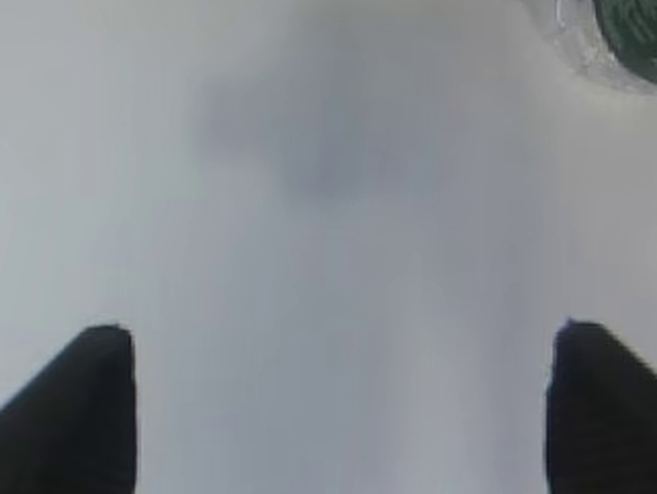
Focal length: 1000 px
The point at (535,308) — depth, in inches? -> about 13.6 in
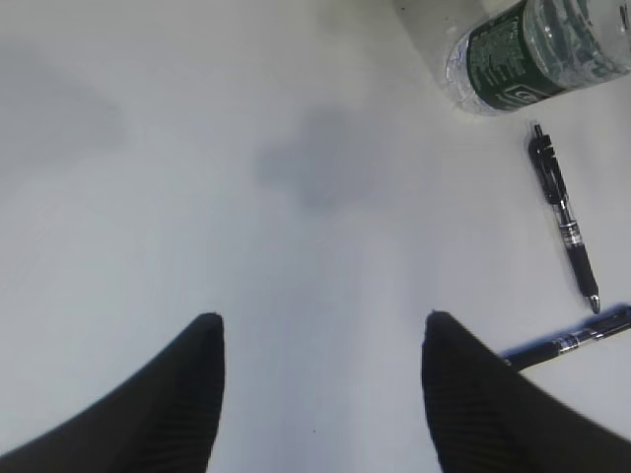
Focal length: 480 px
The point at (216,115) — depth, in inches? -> about 11.3 in
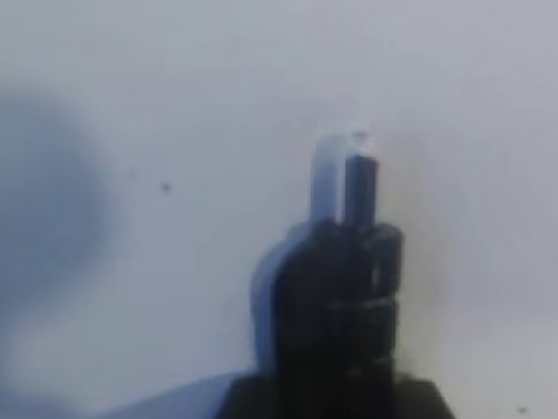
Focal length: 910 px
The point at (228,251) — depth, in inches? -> about 4.5 in
